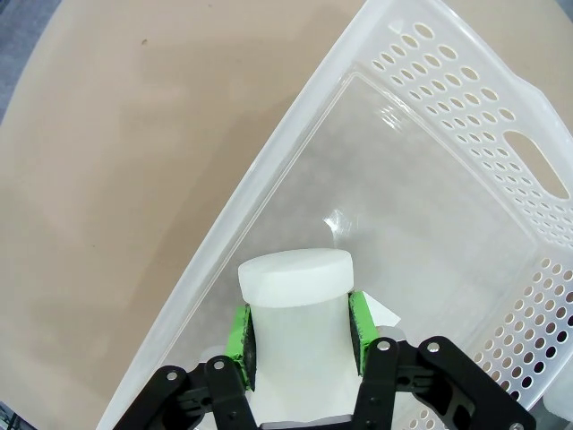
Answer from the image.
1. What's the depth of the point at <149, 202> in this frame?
6.7 in.
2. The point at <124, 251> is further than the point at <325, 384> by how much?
1.9 in.
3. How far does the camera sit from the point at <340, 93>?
6.3 in.
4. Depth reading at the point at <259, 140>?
6.5 in.
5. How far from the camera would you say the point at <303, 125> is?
6.2 in.
